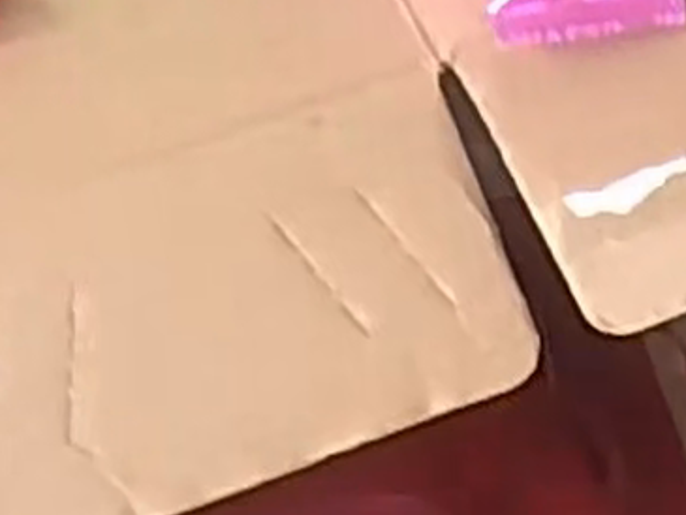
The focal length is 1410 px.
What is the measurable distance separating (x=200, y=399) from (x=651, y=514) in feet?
1.206

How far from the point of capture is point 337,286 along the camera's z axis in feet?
1.019

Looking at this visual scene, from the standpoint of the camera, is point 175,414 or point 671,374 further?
point 671,374

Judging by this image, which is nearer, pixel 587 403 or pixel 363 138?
pixel 363 138

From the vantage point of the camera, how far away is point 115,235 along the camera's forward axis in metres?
0.304

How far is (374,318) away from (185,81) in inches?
2.69

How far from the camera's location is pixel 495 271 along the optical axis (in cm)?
31.4

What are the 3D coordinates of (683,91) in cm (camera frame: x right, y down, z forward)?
(7.7, -3.8, 32.1)

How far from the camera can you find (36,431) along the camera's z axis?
0.295m

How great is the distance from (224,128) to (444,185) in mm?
51

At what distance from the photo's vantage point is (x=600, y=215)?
0.309 m

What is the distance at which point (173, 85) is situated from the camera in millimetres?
316

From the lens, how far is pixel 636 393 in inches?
25.96

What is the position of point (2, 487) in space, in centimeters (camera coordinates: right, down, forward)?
(-7.0, 4.8, 29.2)

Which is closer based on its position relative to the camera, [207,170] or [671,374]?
[207,170]

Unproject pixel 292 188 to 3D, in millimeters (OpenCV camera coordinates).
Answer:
(-11, -15, 311)

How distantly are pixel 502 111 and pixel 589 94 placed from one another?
0.81 inches

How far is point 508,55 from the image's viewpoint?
0.322 metres

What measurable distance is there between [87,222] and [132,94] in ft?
0.104

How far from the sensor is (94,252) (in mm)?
303
